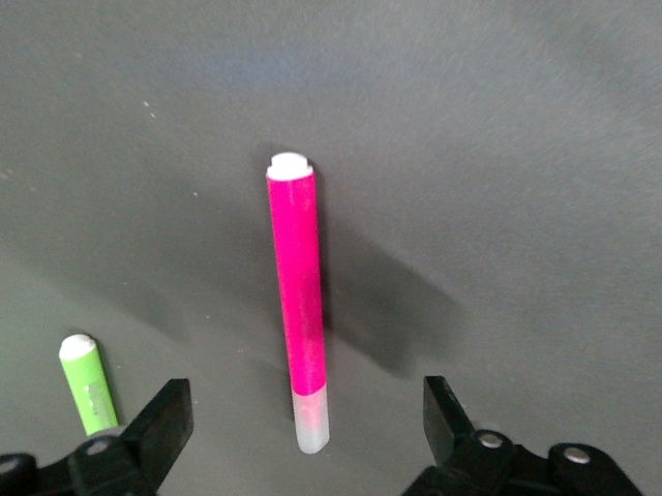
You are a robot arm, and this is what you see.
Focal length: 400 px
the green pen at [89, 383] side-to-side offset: left: 0.116m
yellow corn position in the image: not in the image
